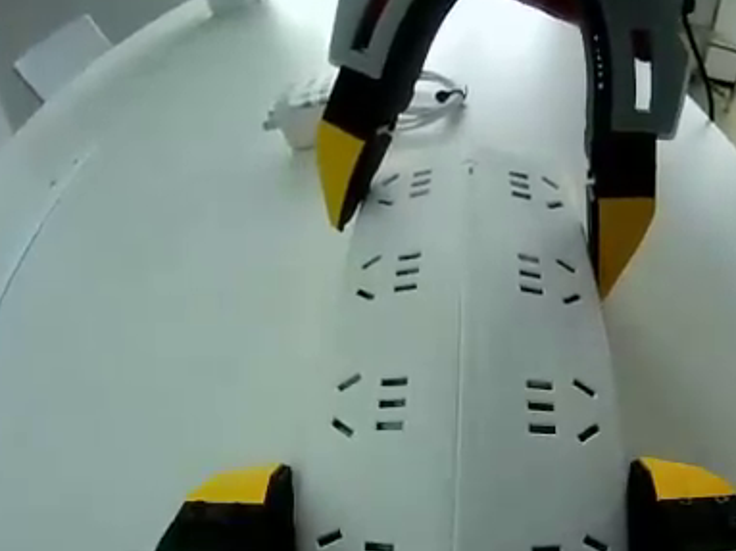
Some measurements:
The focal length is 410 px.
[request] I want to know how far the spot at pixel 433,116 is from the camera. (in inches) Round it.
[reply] 10 inches
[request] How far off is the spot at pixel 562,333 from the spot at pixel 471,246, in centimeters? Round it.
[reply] 4 centimeters
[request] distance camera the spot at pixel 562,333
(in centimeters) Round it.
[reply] 11 centimeters
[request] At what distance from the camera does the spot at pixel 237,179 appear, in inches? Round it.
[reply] 10 inches
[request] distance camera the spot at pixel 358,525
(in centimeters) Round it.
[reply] 8 centimeters
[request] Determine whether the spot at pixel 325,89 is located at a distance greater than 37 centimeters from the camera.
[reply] no
